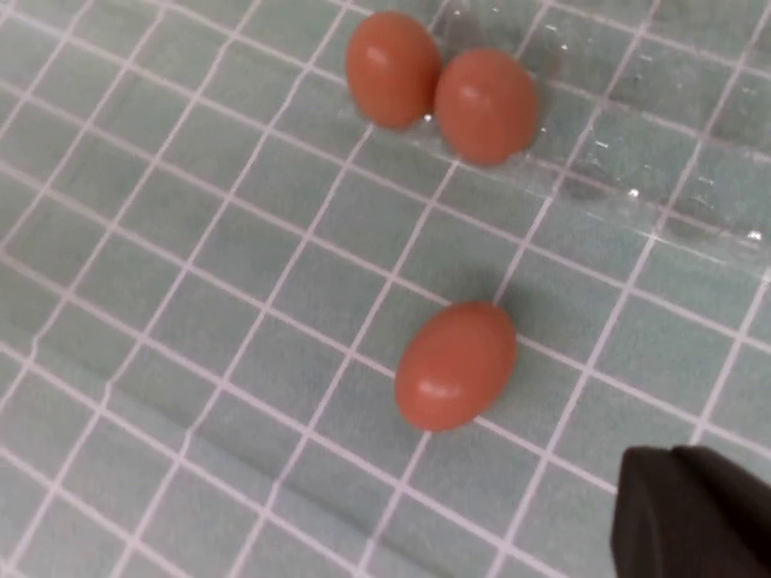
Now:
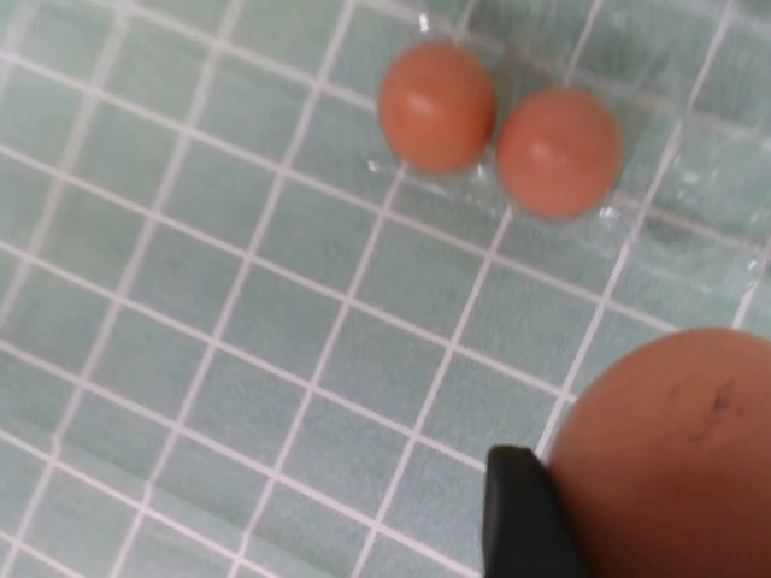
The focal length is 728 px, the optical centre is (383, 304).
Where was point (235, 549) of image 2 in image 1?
[177, 449]
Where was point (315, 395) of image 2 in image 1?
[267, 315]
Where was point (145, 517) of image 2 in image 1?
[100, 417]
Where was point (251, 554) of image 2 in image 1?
[191, 454]
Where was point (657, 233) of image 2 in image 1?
[573, 191]
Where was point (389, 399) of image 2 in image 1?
[332, 321]
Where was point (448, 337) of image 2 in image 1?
[389, 270]
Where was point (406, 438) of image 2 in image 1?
[343, 356]
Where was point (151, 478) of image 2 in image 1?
[112, 382]
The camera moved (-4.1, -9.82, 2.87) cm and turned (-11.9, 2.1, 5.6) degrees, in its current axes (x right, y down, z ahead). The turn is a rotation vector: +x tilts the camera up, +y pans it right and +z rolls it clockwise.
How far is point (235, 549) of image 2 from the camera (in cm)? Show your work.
In image 1: (177, 449)
Lens distortion: small
Without the rotation = (177, 449) rotated by (11.9, -2.1, -5.6) degrees = (160, 317)
Parallax in y = 317 - 549 = -232 px
Pixels from centre = 317 - 304 = 13 px
Depth = (focal length * move down - pixels from centre * move ahead) / parallax = (728 * (-9.82) - 13 * 2.87) / (-232) = (-7148.96 - 37.31) / (-232) = -7186.27 / (-232) = 31.0 cm
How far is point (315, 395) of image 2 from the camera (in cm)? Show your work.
In image 1: (267, 315)
Lens distortion: small
Without the rotation = (267, 315) rotated by (11.9, -2.1, -5.6) degrees = (231, 175)
Parallax in y = 175 - 395 = -220 px
Pixels from centre = 175 - 304 = -129 px
Depth = (focal length * move down - pixels from centre * move ahead) / parallax = (728 * (-9.82) - (-129) * 2.87) / (-220) = (-7148.96 - (-370.23)) / (-220) = -6778.73 / (-220) = 30.8 cm
